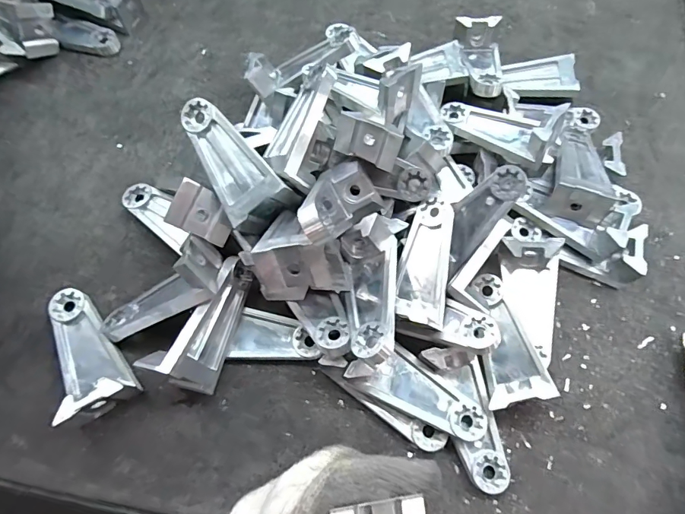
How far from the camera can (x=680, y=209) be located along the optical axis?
0.361 m

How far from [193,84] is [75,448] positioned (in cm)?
31.9

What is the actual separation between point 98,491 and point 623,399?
1.194ft

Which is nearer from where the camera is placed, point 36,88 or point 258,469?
point 258,469

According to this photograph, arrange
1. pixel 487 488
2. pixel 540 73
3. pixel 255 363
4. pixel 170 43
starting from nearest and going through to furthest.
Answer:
pixel 487 488
pixel 255 363
pixel 540 73
pixel 170 43

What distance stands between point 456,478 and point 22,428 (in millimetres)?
293

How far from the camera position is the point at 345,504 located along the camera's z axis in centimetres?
19.1

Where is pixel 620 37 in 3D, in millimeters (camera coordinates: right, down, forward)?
(290, -228, 434)

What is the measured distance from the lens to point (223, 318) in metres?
0.299

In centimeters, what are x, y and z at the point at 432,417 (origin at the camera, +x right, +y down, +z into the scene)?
(6.0, 10.6, 28.3)

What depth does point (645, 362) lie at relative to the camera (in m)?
0.314

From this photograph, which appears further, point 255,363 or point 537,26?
point 537,26

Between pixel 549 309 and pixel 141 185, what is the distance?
1.100 feet

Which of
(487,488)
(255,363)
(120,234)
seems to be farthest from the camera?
(120,234)

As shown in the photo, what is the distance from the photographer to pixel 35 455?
28.5cm

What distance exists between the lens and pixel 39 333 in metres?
0.317

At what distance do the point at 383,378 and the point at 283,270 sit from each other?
0.337 feet

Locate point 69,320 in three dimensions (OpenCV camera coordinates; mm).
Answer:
(-198, 46, 313)

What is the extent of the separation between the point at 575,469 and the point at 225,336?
255 millimetres

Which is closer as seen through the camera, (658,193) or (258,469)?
(258,469)

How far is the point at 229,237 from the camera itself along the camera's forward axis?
301mm

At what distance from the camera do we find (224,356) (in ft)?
0.982

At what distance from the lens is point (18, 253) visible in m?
0.341
